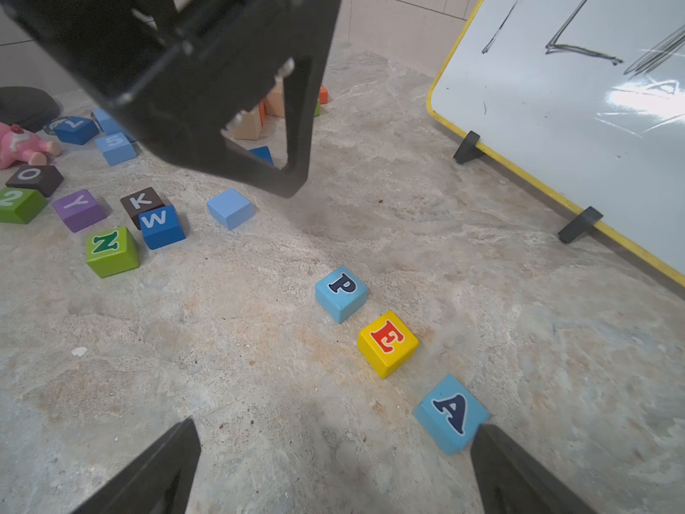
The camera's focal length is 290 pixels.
Looking at the surface at (x=52, y=428) and the surface at (x=641, y=231), what sits nearer the lens is the surface at (x=52, y=428).
The camera sees the surface at (x=159, y=402) at a depth of 18cm.
The surface at (x=522, y=256) is at a depth of 27cm.
Of the two, the surface at (x=387, y=266) and the surface at (x=28, y=163), the one nearest the camera is the surface at (x=387, y=266).
The surface at (x=591, y=51) lies at a distance from the surface at (x=52, y=428) of about 49cm.
By my estimate, the surface at (x=591, y=51) is 28cm from the camera.
The surface at (x=159, y=402) and the surface at (x=387, y=266) are 19cm apart.
A straight line from the surface at (x=641, y=231) to the surface at (x=28, y=163) would be 60cm long.
